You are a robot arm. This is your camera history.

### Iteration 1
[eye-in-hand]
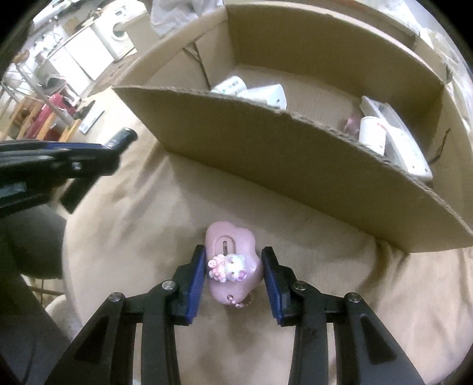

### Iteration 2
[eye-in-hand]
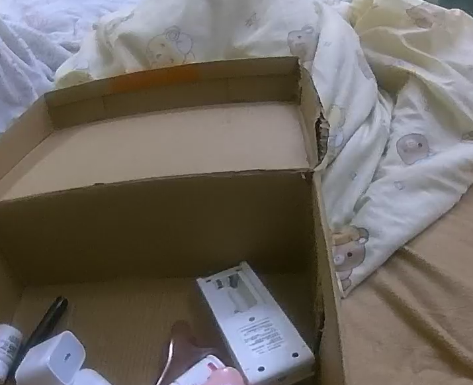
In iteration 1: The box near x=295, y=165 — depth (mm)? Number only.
99

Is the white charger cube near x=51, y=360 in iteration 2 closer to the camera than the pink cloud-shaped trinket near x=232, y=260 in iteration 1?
No.

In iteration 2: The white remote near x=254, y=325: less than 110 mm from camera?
No.

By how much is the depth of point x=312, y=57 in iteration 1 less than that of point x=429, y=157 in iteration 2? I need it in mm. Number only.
240

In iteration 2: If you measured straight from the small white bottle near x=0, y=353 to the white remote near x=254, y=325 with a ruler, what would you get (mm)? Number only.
210

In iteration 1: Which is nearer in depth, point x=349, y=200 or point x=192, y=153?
point x=349, y=200

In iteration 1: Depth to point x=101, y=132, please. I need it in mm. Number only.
954

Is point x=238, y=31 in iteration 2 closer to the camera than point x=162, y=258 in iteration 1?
No.

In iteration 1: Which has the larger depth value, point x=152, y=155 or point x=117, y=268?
point x=152, y=155

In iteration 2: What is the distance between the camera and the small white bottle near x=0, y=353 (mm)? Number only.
272

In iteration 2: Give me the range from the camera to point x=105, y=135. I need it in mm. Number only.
391

